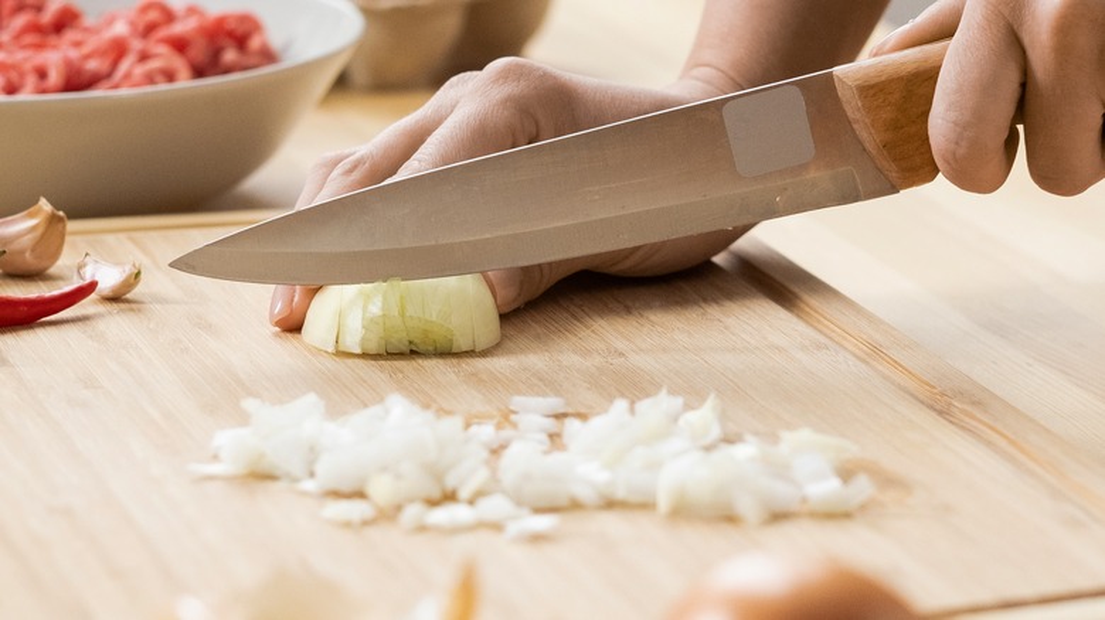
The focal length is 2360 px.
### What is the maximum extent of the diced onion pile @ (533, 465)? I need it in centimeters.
Roughly 16.8 centimeters

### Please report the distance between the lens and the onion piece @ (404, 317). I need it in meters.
Roughly 0.664 meters

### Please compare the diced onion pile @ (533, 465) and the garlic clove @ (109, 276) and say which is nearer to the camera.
The diced onion pile

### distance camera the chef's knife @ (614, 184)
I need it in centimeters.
Roughly 66.1 centimeters

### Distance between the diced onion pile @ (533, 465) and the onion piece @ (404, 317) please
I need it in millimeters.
Roughly 97 millimeters

